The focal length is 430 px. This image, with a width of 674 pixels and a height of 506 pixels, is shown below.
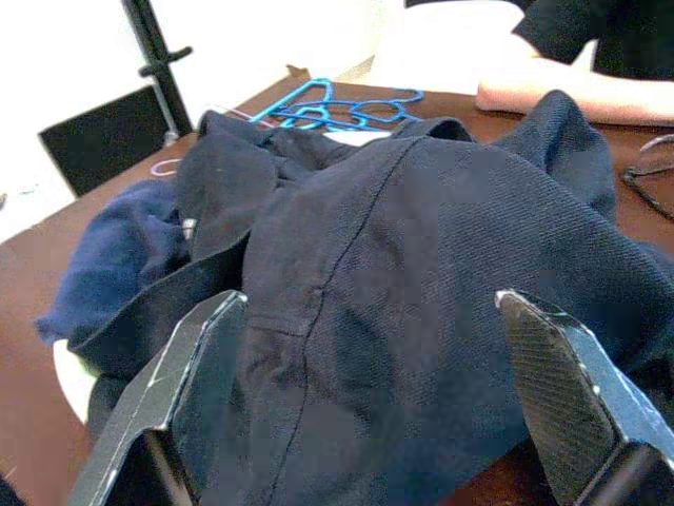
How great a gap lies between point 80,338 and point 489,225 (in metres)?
0.255

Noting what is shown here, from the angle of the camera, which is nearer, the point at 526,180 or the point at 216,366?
the point at 216,366

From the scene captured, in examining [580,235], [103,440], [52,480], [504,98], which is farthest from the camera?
[504,98]

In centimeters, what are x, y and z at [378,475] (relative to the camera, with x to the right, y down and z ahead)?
(1.3, 7.8, 14.9)

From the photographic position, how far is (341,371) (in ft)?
0.538

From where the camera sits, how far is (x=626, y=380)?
0.241 ft

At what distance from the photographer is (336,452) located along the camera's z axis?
0.159 meters

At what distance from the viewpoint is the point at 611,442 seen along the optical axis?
6.6 centimetres

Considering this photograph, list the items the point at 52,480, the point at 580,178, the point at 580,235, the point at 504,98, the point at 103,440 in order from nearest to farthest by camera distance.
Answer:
the point at 103,440, the point at 580,235, the point at 580,178, the point at 52,480, the point at 504,98

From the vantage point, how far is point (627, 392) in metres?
0.070

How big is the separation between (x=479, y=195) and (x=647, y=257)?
4.8 cm

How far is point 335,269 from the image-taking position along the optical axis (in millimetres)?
171

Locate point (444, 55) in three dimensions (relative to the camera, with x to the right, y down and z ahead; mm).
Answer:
(183, -339, 757)

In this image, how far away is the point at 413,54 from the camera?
0.784 m

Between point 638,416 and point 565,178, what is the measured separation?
0.446 feet

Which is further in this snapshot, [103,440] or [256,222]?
[256,222]

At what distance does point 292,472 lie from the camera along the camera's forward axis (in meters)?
0.164

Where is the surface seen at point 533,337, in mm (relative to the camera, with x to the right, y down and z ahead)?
(41, 19, 92)

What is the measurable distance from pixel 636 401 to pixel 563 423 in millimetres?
15

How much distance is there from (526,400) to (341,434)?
8.3 cm

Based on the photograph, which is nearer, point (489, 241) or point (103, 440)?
point (103, 440)

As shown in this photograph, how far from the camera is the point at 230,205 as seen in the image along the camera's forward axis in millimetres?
285

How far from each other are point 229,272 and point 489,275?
0.153m
